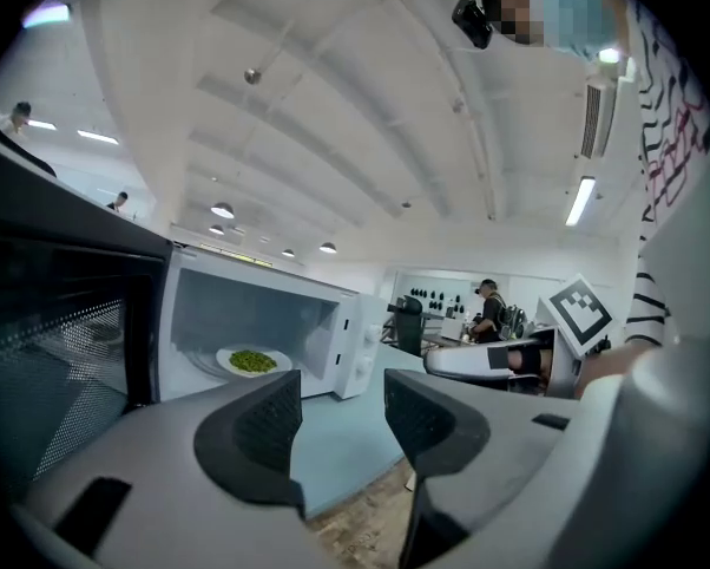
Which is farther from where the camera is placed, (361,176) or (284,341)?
(361,176)

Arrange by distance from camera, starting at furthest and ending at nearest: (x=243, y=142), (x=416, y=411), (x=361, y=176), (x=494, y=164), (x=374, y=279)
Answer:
(x=374, y=279), (x=361, y=176), (x=243, y=142), (x=494, y=164), (x=416, y=411)

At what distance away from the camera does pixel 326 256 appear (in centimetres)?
625.8

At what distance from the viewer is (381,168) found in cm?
328.3

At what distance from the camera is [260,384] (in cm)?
8.0

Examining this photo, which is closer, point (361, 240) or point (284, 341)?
point (284, 341)

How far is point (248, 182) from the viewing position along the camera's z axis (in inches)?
141.91

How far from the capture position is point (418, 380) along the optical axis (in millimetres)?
89

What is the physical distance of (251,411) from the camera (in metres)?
0.061

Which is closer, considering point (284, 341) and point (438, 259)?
point (284, 341)

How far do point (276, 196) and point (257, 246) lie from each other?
6.705 ft

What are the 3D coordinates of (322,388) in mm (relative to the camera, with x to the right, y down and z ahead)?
(-70, 231, 356)

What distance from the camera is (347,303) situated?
0.377 m

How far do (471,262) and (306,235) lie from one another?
16.870ft

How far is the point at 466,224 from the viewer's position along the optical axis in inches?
163.43

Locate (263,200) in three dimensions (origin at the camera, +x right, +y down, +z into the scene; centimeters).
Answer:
(-247.9, -231.7, 425.6)

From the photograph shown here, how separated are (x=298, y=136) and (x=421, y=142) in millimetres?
2187

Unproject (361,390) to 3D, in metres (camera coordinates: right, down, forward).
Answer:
(0.018, 0.257, 0.397)

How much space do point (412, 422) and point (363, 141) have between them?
3.699 metres

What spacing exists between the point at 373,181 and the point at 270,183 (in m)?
2.475

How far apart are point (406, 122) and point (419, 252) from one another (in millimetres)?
3393

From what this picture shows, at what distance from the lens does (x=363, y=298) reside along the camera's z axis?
1.258 ft

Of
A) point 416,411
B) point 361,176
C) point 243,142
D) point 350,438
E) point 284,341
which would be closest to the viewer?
point 416,411
